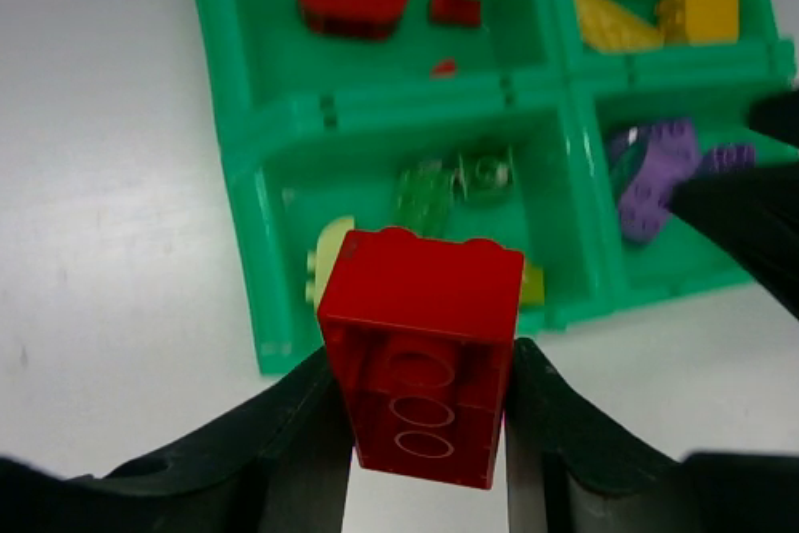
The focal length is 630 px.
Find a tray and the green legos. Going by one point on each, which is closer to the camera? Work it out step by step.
Tray: pixel (247, 159), depth ≈ 31.2 cm
Green legos: pixel (423, 191), depth ≈ 36.5 cm
Comparison: 31.2 < 36.5
Closer: tray
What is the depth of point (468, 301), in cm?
10.1
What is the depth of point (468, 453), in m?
0.137
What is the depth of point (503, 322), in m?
0.100
